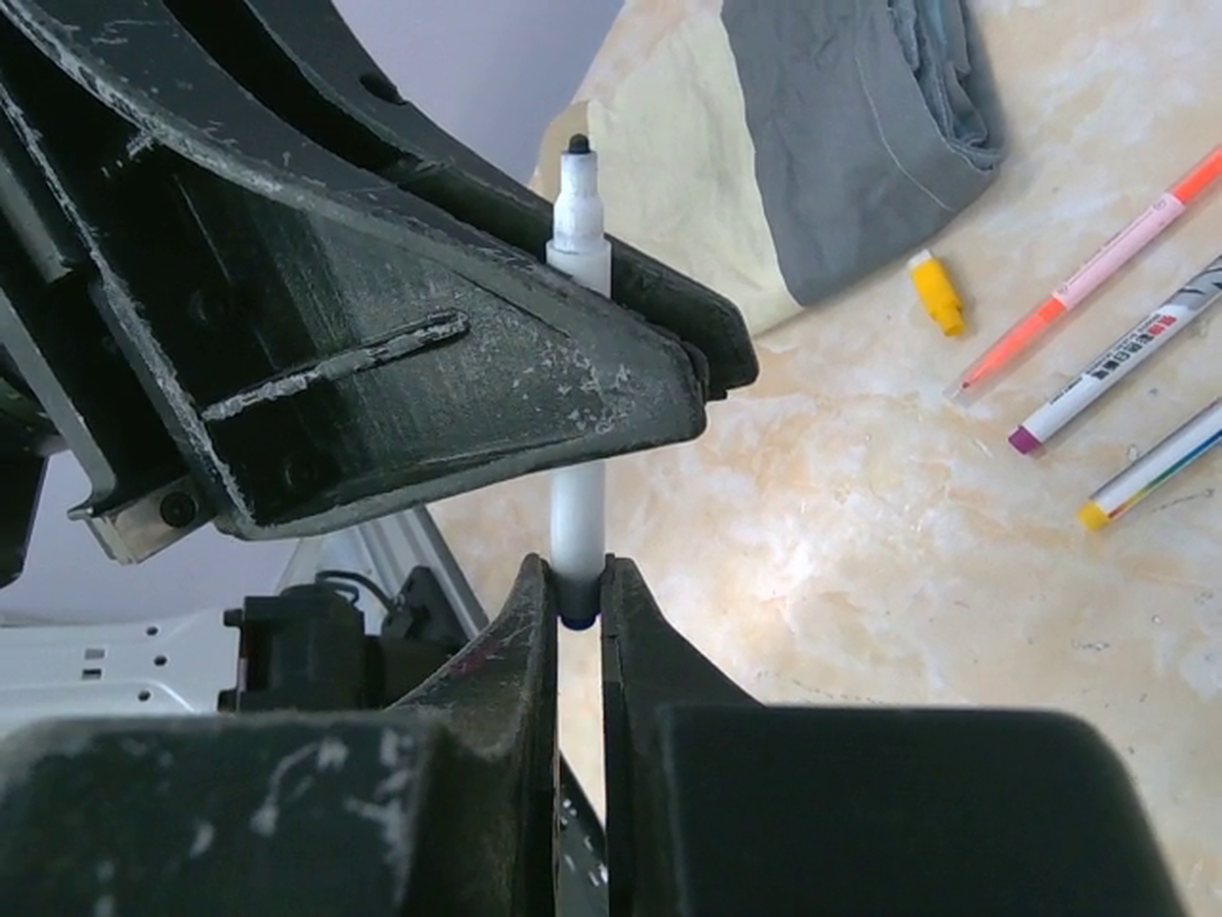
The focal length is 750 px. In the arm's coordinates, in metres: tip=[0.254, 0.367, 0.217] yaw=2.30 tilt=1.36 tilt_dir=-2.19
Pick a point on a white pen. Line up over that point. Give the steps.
White pen: pixel (1198, 295)
Spot straight below the gripper: (592, 566)
Offset right in the image ≈ 0.100 m
Offset up in the image ≈ 0.112 m
Image right, in the arm's axes = (cos(yaw), sin(yaw)) = (cos(2.30), sin(2.30)) = (-0.666, 0.746)
Image up, in the arm's axes = (-sin(yaw), cos(yaw)) = (-0.746, -0.666)
Move = offset right · image right + offset up · image up = 0.100 · (-0.666, 0.746) + 0.112 · (-0.746, -0.666) = (-0.150, 0.000) m
Target = tip + move = (0.254, 0.367) + (-0.150, 0.000) = (0.104, 0.367) m
Distance to move = √((-0.150)² + 0.000²) = 0.150 m
Lined up to begin with (within 0.02 m)? 0.150 ≥ 0.02, so no
